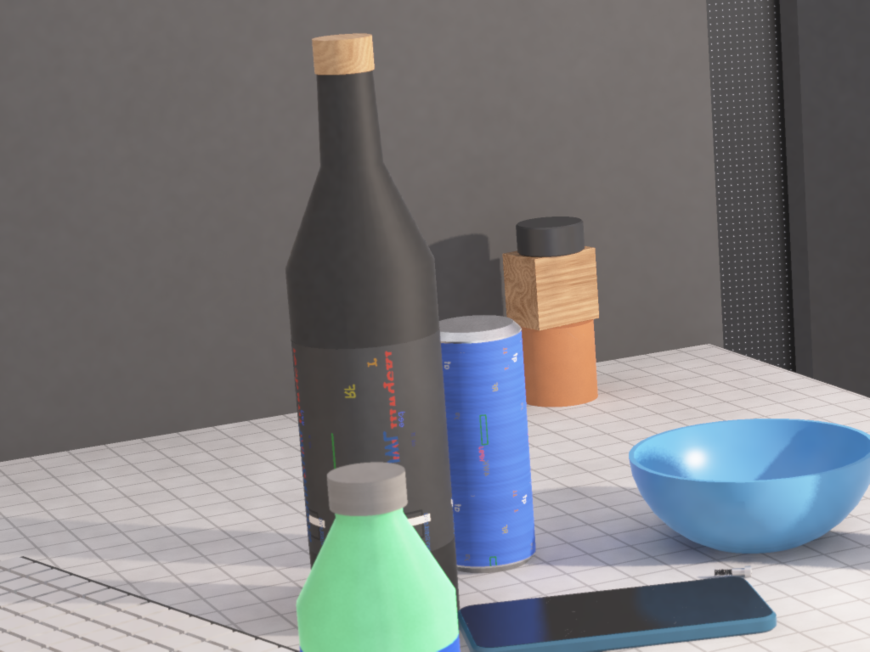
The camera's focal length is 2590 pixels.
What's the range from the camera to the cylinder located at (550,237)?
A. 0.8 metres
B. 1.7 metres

B.

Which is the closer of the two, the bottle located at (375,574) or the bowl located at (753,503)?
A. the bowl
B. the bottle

B.

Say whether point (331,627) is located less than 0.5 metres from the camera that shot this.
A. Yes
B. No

B.

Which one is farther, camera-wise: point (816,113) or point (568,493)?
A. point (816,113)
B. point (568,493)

A.

